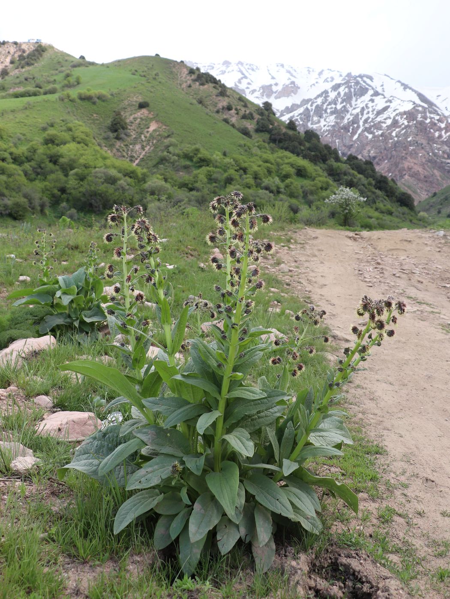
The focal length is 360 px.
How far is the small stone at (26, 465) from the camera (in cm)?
233.0
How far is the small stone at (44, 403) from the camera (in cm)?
329.9
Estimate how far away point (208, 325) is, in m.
5.010
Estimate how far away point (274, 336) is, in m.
5.084
